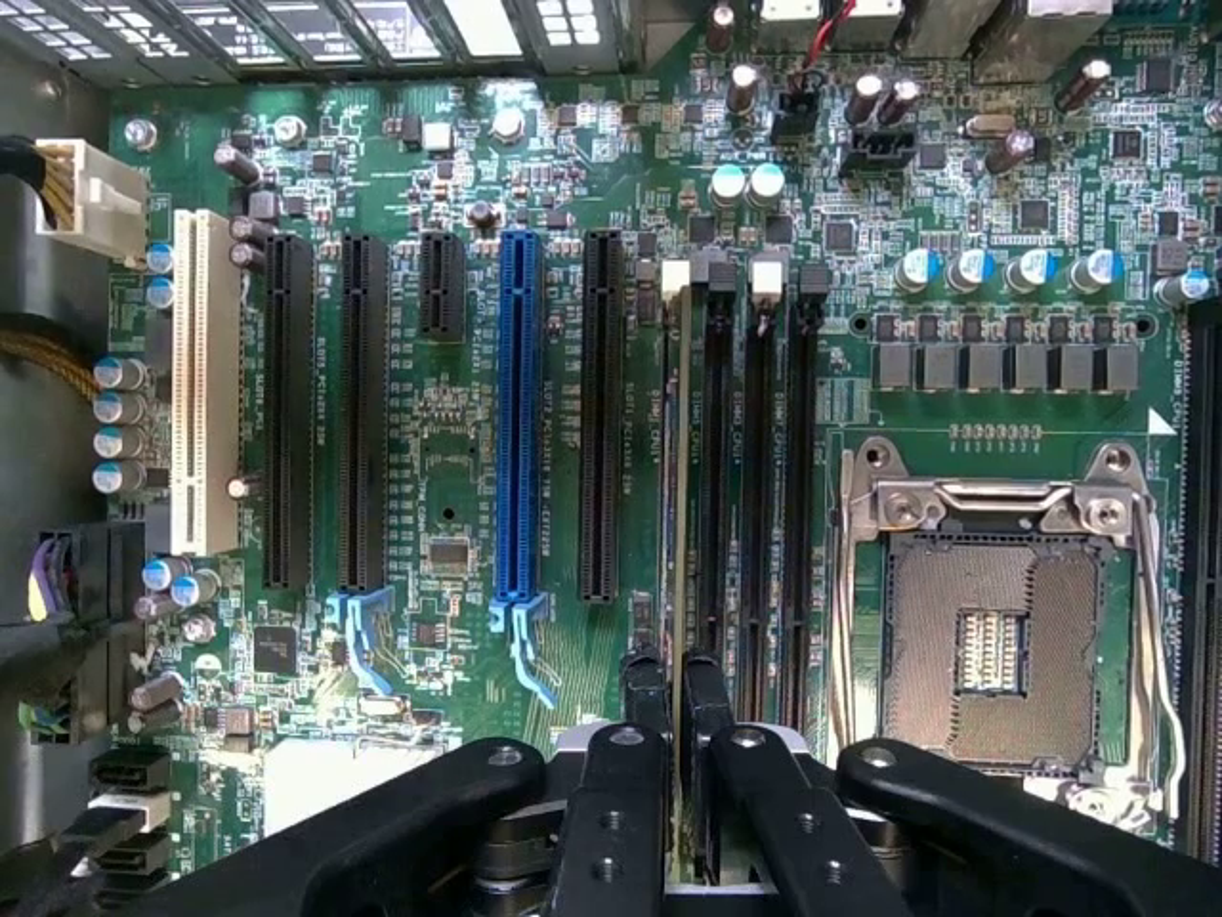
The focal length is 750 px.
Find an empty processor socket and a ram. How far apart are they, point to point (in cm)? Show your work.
Empty processor socket: at (984, 640), depth ≈ 18.1 cm
Ram: at (673, 478), depth ≈ 18.7 cm
Offset across the image ≈ 8.5 cm
Depth offset = 18.7 - 18.1 = 0.6 cm
Total distance = sqrt(offset across the image^2 + depth offset^2) = sqrt(8.5^2 + 0.6^2) = 8.5 cm
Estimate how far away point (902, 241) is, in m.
0.183
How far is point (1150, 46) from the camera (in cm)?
17.7
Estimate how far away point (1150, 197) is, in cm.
17.8
